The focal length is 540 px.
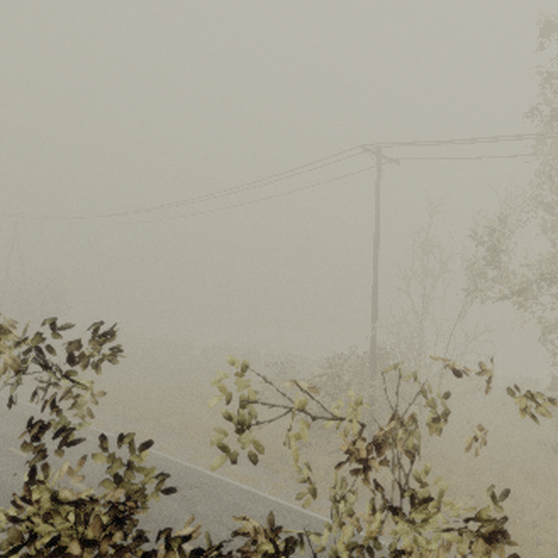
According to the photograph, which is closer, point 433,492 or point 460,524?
point 460,524

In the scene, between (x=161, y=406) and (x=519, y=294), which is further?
(x=161, y=406)

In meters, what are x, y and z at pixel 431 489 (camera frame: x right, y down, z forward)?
(4.79, 6.25, 17.67)

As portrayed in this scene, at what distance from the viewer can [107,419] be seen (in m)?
27.7

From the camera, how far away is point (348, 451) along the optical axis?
15.1ft

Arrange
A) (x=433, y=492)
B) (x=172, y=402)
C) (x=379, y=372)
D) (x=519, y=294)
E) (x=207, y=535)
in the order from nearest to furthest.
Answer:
(x=207, y=535), (x=519, y=294), (x=433, y=492), (x=379, y=372), (x=172, y=402)

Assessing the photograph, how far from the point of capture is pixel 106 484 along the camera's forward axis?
4567mm

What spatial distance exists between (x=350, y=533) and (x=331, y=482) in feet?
48.2

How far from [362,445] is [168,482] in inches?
605

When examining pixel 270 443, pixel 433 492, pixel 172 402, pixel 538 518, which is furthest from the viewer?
pixel 172 402

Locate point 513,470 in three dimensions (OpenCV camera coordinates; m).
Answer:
(7.77, 6.11, 18.55)

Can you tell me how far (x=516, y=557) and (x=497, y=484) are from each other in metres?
14.7

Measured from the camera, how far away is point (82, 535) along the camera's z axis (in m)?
4.02

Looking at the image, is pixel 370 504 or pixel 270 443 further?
pixel 270 443

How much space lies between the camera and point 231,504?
16.9 meters

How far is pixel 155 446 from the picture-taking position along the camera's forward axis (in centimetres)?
2325

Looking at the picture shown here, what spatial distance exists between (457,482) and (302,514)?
16.1ft

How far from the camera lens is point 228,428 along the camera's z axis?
2460 centimetres

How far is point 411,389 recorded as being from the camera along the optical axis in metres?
22.4
